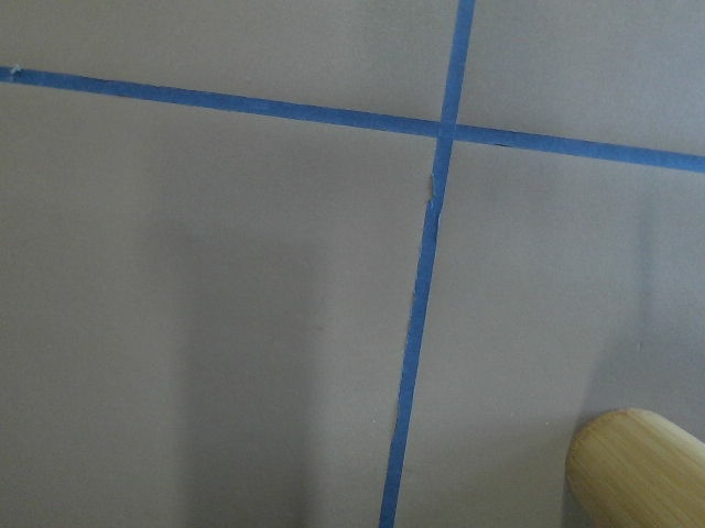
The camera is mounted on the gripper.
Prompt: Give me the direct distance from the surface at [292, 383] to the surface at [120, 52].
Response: 9.6 inches

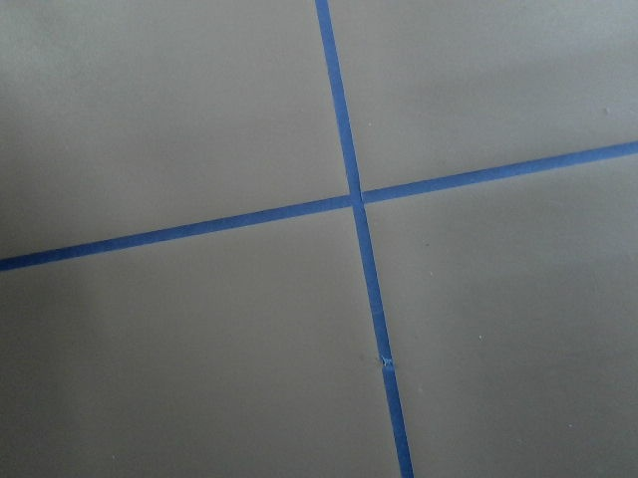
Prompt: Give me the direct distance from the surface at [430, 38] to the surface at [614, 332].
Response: 10.9 inches

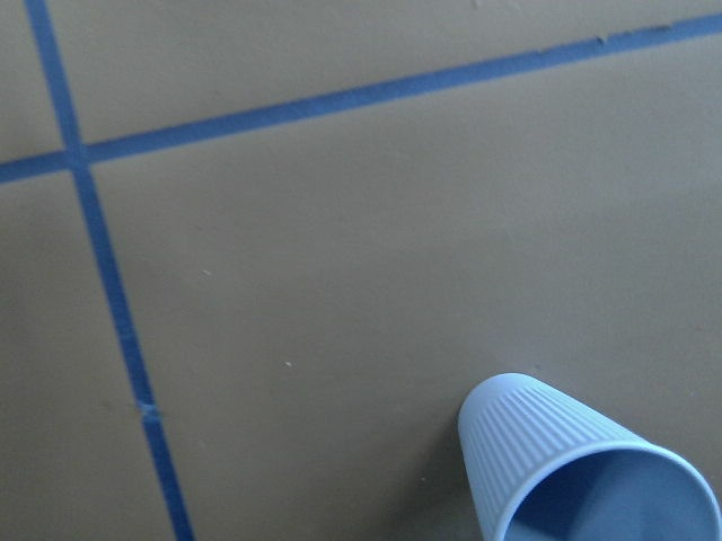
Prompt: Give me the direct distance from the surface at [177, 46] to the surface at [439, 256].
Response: 6.5 inches

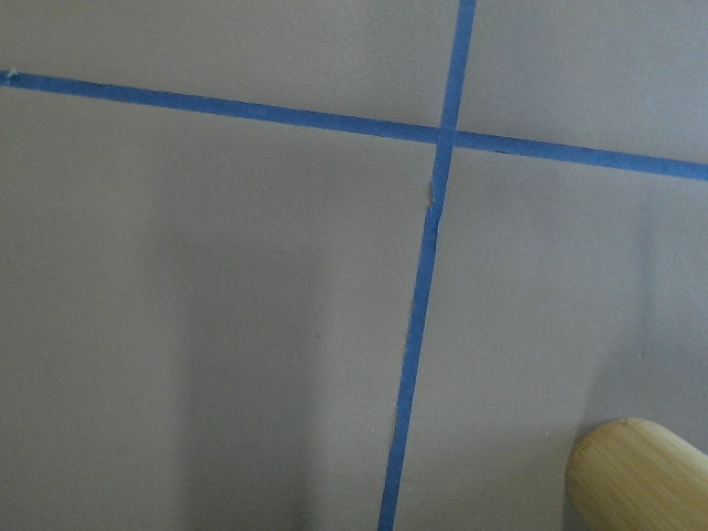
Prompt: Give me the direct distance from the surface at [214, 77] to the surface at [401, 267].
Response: 6.7 inches

